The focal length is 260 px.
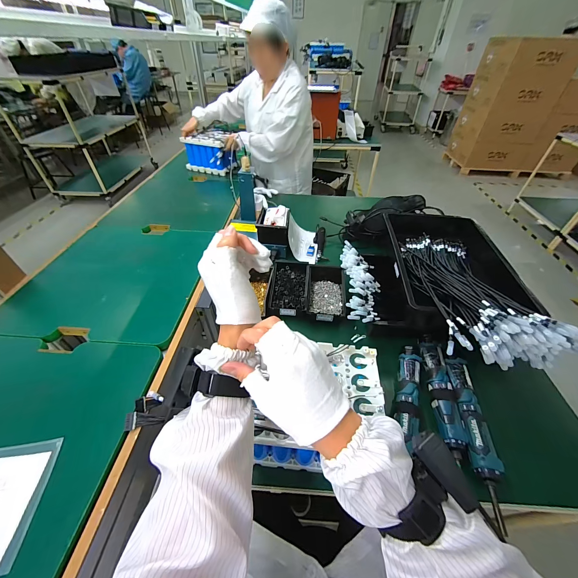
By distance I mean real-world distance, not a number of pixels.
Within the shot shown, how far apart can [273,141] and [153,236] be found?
2.099 feet

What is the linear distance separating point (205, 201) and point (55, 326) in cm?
99.9

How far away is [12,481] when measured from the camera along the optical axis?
0.422 m

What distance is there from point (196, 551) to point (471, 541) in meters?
0.247

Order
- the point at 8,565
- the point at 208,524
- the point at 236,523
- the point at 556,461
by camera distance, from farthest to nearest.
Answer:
the point at 556,461, the point at 8,565, the point at 236,523, the point at 208,524

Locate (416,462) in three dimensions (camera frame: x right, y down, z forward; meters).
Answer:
(0.136, 0.185, 0.275)

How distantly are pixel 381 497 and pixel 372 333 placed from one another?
0.490 meters

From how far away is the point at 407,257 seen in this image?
2.512 feet

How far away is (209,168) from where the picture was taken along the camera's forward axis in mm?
1341

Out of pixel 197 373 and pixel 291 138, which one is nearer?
pixel 197 373

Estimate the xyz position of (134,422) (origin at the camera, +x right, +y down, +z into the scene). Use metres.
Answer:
(-0.291, 0.252, 0.485)

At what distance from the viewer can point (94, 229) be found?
96.3 centimetres

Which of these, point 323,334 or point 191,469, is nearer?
point 191,469

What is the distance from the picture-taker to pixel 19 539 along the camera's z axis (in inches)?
14.53

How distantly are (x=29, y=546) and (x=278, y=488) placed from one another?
0.368 m

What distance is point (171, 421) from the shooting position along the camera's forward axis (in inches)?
11.40

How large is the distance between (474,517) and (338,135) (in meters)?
2.243

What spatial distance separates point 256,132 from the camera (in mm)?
1200

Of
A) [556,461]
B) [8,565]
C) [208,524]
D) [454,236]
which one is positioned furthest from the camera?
[454,236]

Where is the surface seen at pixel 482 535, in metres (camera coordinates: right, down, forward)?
(0.181, 0.230, 0.240)

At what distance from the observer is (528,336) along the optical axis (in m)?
0.454

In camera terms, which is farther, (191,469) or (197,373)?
(197,373)

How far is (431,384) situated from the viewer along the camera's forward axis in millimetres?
573
